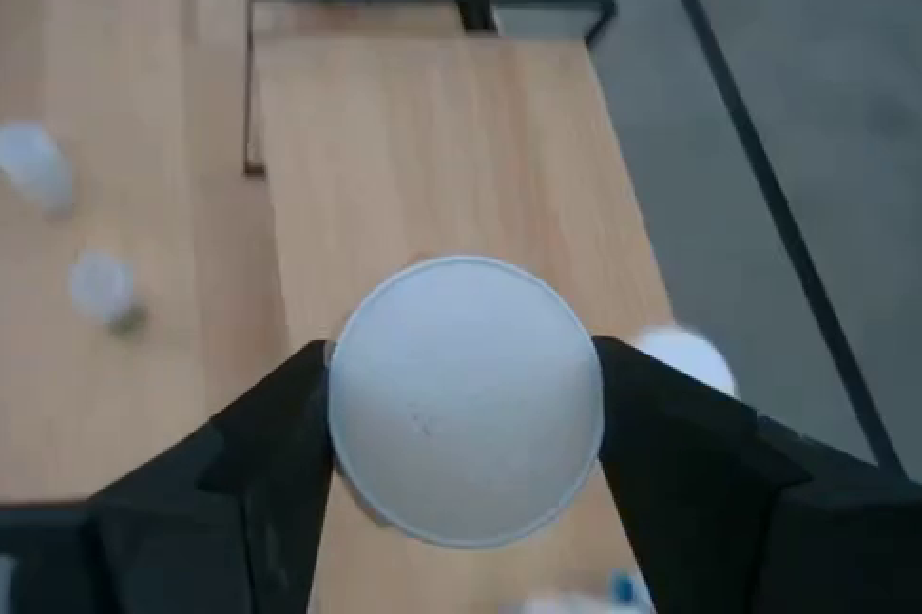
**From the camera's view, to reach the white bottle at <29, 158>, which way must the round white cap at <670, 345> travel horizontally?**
Left.

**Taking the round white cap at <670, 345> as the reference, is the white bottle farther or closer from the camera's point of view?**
Farther.

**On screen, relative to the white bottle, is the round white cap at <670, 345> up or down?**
Down.

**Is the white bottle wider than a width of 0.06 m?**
No.

